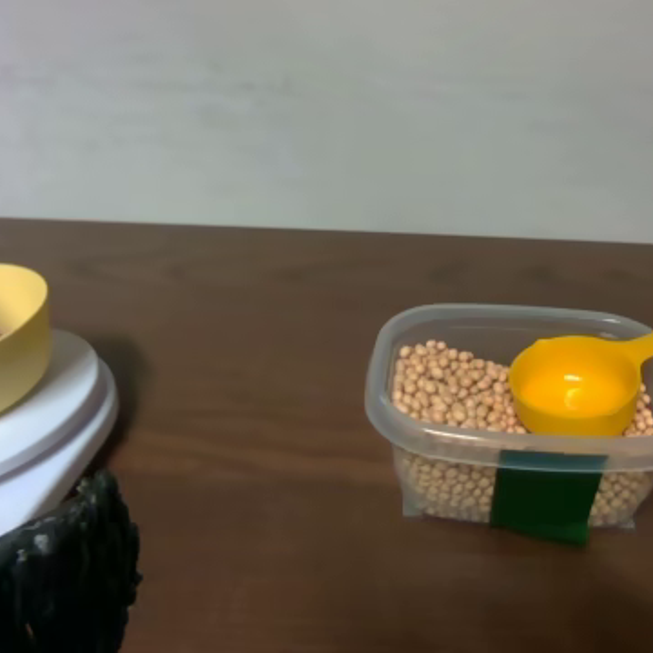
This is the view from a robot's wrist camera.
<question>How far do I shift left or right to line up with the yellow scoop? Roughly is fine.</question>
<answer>3 in right.</answer>
